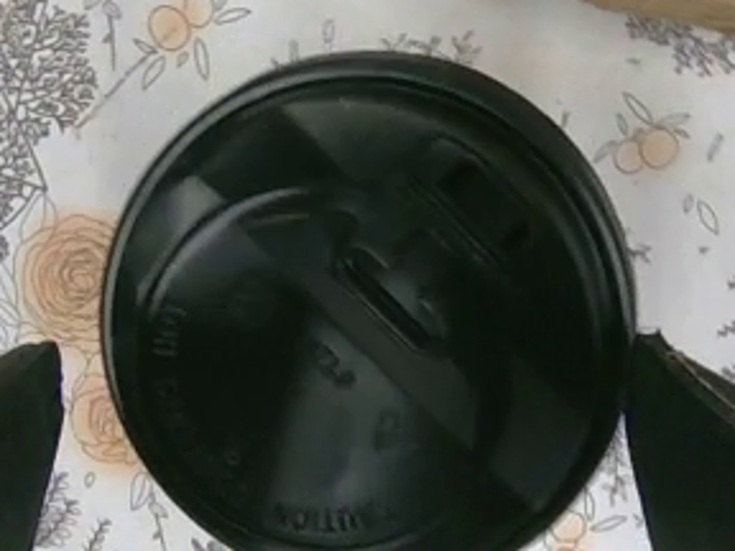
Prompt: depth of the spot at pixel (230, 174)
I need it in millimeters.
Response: about 155 millimeters

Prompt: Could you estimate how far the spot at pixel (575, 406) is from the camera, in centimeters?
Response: about 15.2 centimeters

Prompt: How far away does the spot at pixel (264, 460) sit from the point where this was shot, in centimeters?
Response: about 16.0 centimeters

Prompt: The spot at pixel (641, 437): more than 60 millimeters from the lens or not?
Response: yes

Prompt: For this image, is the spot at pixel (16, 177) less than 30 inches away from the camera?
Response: yes

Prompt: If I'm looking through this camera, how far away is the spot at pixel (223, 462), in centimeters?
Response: about 16.1 centimeters

